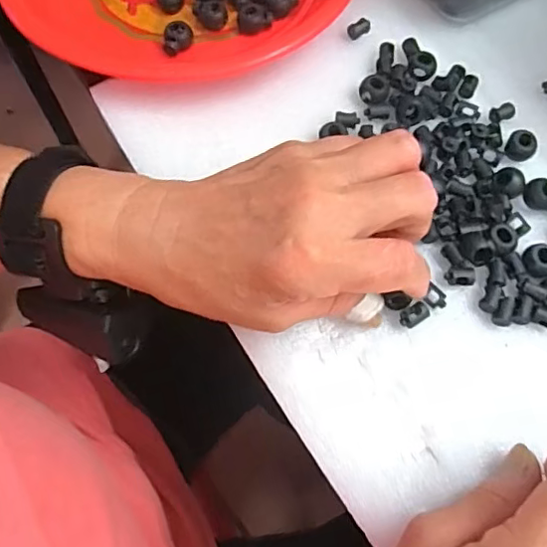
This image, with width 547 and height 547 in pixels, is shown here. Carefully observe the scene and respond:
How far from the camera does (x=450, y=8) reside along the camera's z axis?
366mm

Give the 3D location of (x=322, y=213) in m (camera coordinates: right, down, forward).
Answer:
(0.020, -0.024, 0.220)

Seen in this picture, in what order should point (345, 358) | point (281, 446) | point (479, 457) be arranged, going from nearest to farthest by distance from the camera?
point (479, 457), point (345, 358), point (281, 446)

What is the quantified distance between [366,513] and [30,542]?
14.8 cm

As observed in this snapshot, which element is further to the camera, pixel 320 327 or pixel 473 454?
pixel 320 327

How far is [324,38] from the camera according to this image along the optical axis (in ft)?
1.199

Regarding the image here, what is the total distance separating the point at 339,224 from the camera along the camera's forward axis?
224 mm

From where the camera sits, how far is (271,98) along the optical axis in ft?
1.128

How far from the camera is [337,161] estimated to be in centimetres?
24.0

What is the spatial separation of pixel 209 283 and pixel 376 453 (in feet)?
0.369

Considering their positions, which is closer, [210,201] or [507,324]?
[210,201]

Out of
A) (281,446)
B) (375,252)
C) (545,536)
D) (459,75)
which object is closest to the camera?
(545,536)

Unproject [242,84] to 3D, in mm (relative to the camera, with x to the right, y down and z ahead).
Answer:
(-19, -116, 346)

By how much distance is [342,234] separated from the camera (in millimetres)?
225

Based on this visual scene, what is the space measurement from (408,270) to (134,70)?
0.643 ft

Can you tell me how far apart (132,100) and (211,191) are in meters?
0.133

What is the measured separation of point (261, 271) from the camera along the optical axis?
220 mm

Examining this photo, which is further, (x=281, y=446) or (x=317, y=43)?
(x=281, y=446)

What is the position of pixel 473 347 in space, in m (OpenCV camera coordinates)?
(0.101, 0.037, 0.280)

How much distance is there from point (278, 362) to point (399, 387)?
0.061 m

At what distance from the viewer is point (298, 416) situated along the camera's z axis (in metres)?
0.270

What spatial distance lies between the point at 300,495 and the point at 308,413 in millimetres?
609

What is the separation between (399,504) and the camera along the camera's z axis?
0.250 metres
